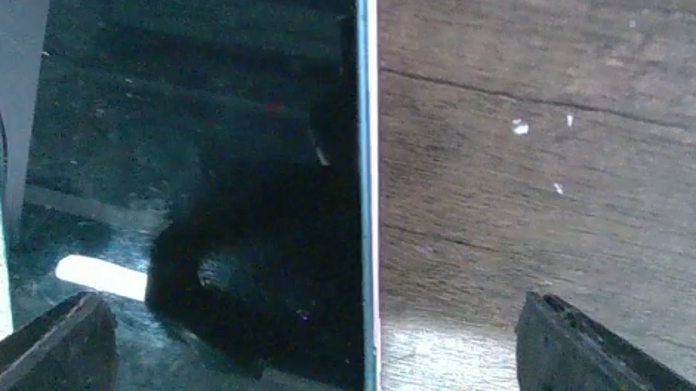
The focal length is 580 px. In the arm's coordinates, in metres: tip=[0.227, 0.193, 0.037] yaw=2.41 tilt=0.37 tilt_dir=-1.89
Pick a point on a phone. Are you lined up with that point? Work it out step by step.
Phone: at (179, 31)
Going straight down, the gripper lands at: (327, 296)
Error right in the image ≈ -0.027 m
Error up in the image ≈ 0.050 m
Image right, in the arm's axes = (cos(yaw), sin(yaw)) = (cos(2.41), sin(2.41)) = (-0.744, 0.668)
Image up, in the arm's axes = (-sin(yaw), cos(yaw)) = (-0.668, -0.744)
Move = error right × image right + error up × image up = -0.027 × (-0.744, 0.668) + 0.050 × (-0.668, -0.744) = (-0.013, -0.055) m
Goal = tip + move = (0.227, 0.193) + (-0.013, -0.055) = (0.214, 0.138) m
Distance to move = √((-0.013)² + (-0.055)²) = 0.057 m
Lined up (within 0.02 m)? 0.057 ≥ 0.02, so no
